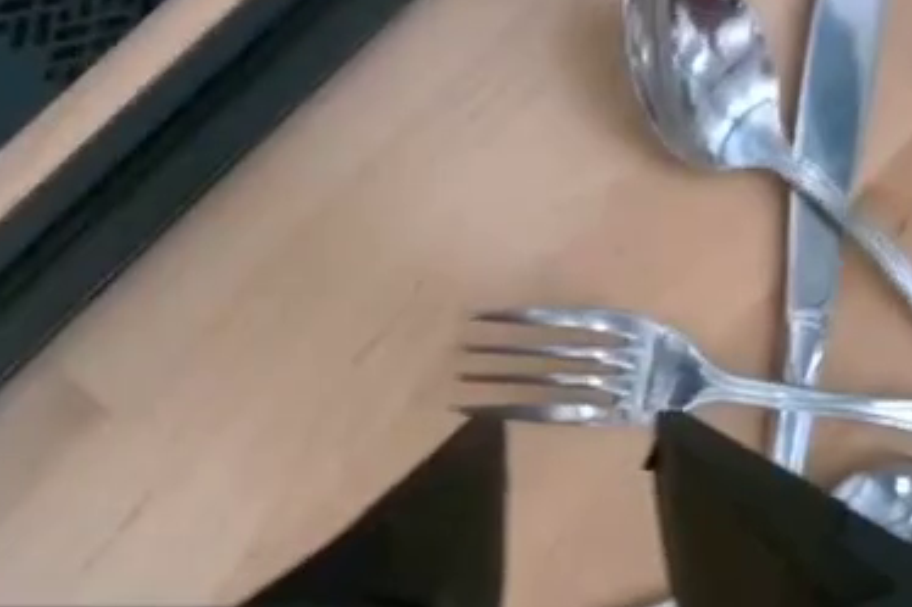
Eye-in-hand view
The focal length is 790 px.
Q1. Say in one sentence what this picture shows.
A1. Shiny metal cutlery lies on a light wooden surface, with two dark gripper fingers reaching in from the bottom.

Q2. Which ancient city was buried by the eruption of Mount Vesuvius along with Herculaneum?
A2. Pompeii was buried in the eruption of AD 79.

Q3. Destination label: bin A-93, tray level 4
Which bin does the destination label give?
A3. Bin A-93

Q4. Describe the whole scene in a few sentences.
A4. A fork, a spoon and a knife lie crossed over one another on the right, with another rounded metal piece partly in view below them. Two dark gripper fingers come in from the bottom edge near the fork's head. A dark bar runs diagonally across the upper left corner, with a dark patterned area beyond it.

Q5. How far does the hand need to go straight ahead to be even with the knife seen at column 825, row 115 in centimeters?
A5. 11.0

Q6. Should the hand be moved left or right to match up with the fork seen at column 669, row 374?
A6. right

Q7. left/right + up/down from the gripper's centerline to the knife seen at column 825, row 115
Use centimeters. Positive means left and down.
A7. -6.9, -3.5

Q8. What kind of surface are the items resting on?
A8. They are on a light brown wooden surface.

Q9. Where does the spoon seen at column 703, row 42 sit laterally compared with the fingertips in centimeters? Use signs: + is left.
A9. -3.3

